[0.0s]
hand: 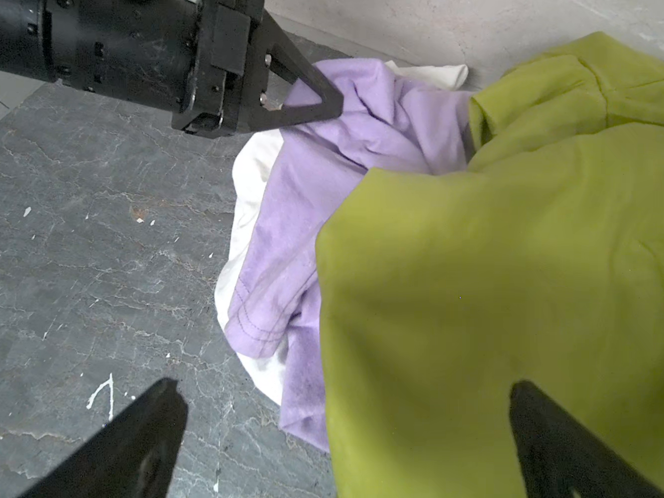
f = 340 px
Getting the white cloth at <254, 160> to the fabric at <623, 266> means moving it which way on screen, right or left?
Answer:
Right
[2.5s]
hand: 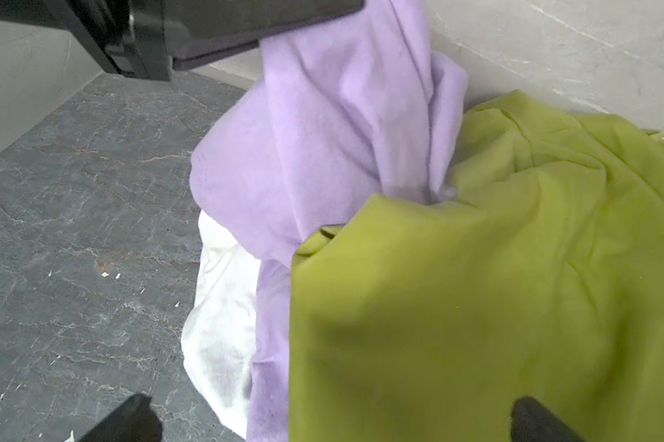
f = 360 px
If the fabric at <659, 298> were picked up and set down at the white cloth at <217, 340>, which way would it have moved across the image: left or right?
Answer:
Left
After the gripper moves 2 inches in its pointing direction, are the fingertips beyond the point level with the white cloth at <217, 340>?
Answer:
No
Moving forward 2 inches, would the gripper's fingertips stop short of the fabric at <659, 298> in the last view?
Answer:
Yes
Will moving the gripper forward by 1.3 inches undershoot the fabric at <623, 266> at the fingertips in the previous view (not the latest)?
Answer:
Yes
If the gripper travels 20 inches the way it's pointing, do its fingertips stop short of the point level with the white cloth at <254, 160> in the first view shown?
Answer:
No
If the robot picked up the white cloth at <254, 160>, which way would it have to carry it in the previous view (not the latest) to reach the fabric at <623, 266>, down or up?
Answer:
Down
